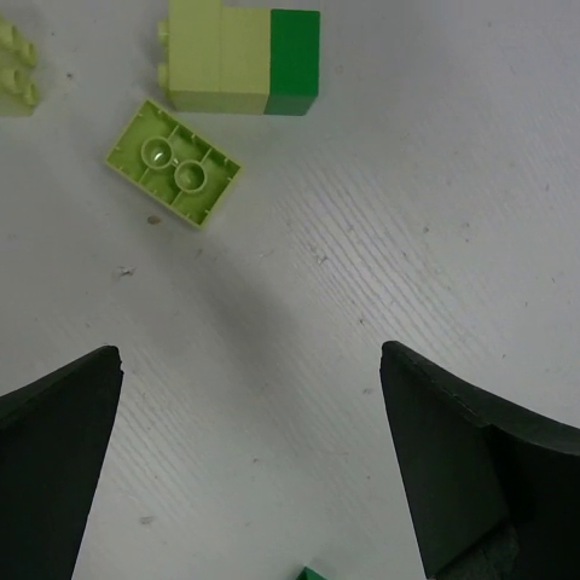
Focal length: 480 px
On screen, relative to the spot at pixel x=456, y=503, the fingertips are higher.
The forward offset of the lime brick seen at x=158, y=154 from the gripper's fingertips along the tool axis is 8.8 cm.
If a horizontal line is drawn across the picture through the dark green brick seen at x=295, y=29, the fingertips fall below it.
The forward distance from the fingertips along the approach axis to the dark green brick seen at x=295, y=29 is 11.1 cm.
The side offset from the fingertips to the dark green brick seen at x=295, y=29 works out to 1.7 cm right.
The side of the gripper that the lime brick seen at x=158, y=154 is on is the left.
